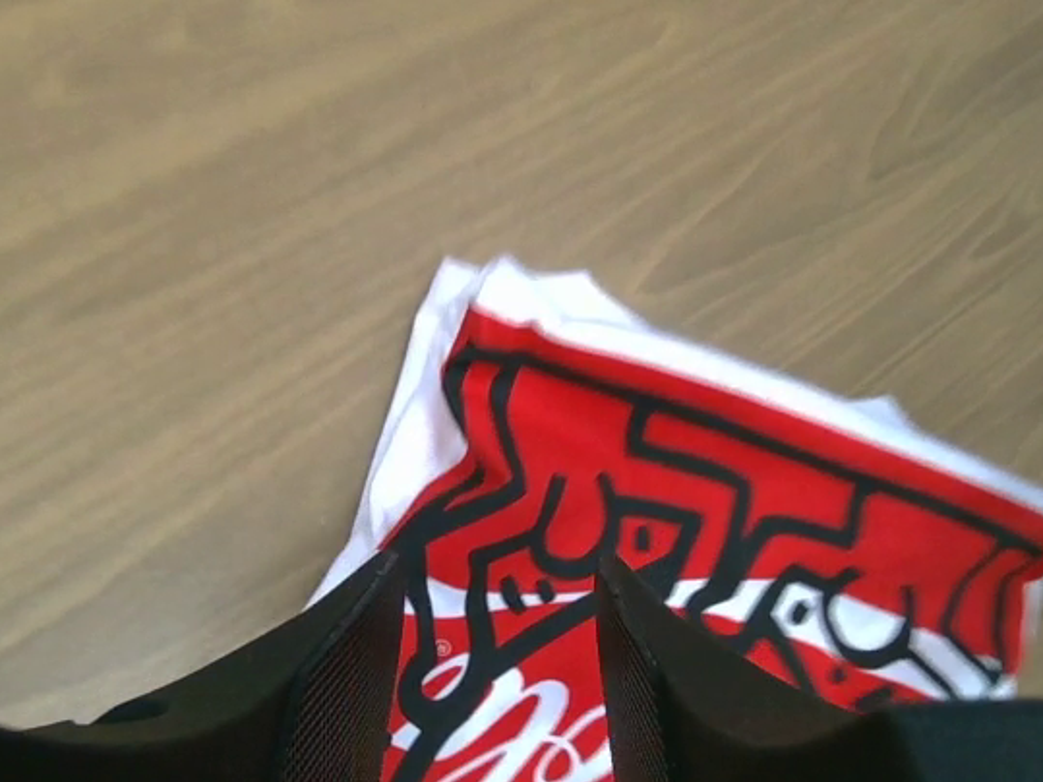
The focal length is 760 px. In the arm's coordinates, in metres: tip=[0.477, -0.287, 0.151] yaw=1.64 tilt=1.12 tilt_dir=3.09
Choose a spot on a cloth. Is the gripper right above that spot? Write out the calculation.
Cloth: at (873, 562)
Where the gripper would land: (435, 600)
Gap right in the image ≈ 0.157 m
Gap up in the image ≈ 0.014 m
Image right, in the arm's axes = (cos(yaw), sin(yaw)) = (cos(1.64), sin(1.64)) = (-0.069, 0.998)
Image up, in the arm's axes = (-sin(yaw), cos(yaw)) = (-0.998, -0.069)
Move = gap right × image right + gap up × image up = 0.157 × (-0.069, 0.998) + 0.014 × (-0.998, -0.069) = (-0.025, 0.156) m
New position = tip + move = (0.477, -0.287) + (-0.025, 0.156) = (0.452, -0.131) m
Length of the move = √((-0.025)² + 0.156²) = 0.158 m
Lined up (within 0.02 m)? 0.158 ≥ 0.02, so no
